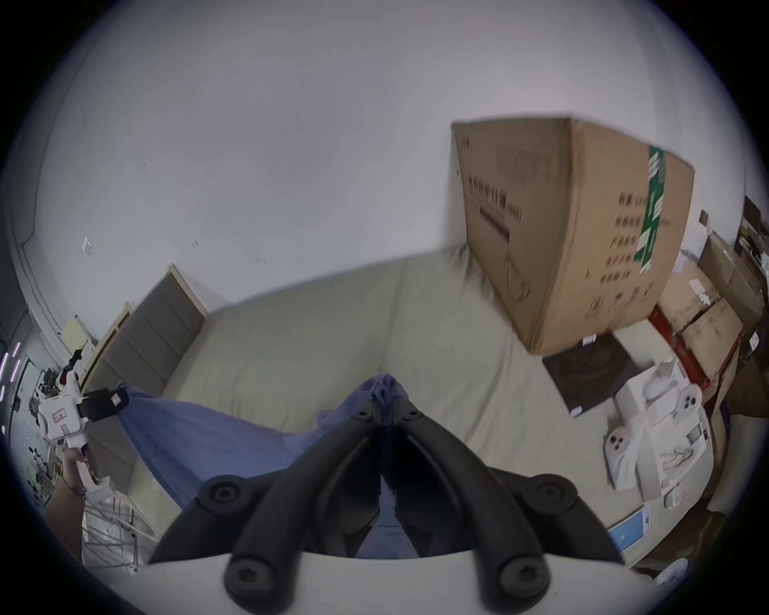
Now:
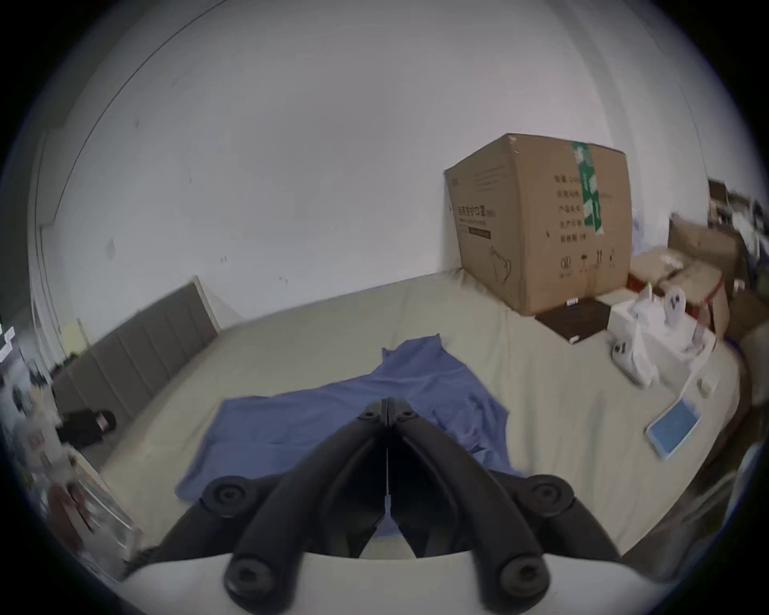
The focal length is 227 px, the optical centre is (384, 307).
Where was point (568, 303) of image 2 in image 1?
[584, 341]
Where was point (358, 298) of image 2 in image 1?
[345, 283]
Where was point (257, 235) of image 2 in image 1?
[225, 216]
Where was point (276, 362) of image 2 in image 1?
[259, 383]
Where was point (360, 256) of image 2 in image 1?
[345, 231]
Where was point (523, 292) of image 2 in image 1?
[538, 328]
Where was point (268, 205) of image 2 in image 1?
[231, 180]
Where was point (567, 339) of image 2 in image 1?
[569, 409]
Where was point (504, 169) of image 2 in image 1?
[550, 167]
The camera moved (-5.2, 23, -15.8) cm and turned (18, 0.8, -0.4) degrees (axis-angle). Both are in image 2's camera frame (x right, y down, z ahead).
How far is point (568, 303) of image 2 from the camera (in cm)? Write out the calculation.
In image 1: (584, 341)
Lens distortion: too large to triangulate
Depth ≈ 54.4 cm
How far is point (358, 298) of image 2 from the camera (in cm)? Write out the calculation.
In image 1: (345, 283)
Lens distortion: small
Corrected for the turn = (345, 283) rotated by (-18, -0.8, 0.4) degrees = (341, 355)
Disparity in y = 355 − 298 = 57 px
Pixels from centre = 355 − 307 = 48 px
Depth = (focal length × move down − pixels from centre × move ahead) / disparity = (227 × 23 − 48 × (-15.8)) / 57 = (5221 − (-758.4)) / 57 = 5979.4 / 57 = 104.9 cm
